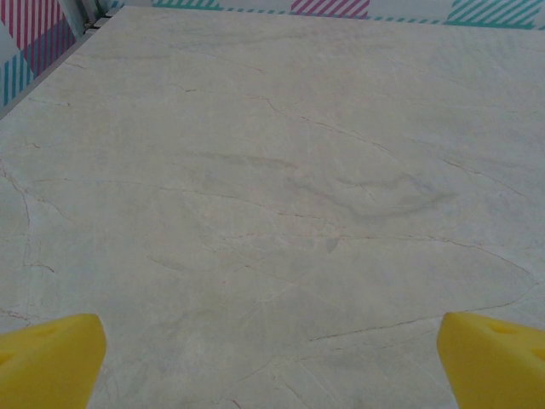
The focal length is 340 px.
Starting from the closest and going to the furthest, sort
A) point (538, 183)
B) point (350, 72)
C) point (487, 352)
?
point (487, 352) < point (538, 183) < point (350, 72)

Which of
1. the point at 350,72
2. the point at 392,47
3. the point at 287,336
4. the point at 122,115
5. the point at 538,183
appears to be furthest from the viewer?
the point at 392,47

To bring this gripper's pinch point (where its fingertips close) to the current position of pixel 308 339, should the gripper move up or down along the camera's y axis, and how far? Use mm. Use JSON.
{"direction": "down", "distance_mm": 25}

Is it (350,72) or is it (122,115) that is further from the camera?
(350,72)

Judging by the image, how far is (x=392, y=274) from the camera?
6.67 inches

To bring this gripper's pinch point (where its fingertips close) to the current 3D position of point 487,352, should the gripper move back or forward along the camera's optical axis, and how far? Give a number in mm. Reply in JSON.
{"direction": "back", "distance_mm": 19}

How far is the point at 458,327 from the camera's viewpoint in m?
0.084

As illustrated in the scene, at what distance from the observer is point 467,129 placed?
0.787ft

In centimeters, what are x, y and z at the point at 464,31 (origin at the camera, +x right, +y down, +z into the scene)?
(20.1, -17.8, 33.8)

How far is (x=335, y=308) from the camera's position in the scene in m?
0.159

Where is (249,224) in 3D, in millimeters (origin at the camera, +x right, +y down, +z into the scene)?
(-10, 11, 191)

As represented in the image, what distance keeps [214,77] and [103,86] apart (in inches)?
3.74

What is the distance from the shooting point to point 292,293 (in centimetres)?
16.5

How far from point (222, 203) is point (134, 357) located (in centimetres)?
9.3

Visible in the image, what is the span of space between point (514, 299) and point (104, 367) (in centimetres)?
19.3

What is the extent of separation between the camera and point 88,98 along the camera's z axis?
27.4cm

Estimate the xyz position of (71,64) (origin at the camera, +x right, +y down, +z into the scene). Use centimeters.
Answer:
(-18.4, -13.2, 30.9)

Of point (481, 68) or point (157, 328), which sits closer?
point (157, 328)

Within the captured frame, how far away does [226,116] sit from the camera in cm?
25.5

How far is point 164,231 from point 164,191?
0.101 feet

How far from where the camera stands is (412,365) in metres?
0.143

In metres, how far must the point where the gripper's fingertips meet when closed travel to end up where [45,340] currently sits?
0.054

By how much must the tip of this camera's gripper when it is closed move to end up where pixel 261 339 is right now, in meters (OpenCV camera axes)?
(-0.003, 0.025, 0.058)

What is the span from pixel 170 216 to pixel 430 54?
27.8cm

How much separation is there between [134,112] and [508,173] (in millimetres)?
269

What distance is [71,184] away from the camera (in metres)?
0.213
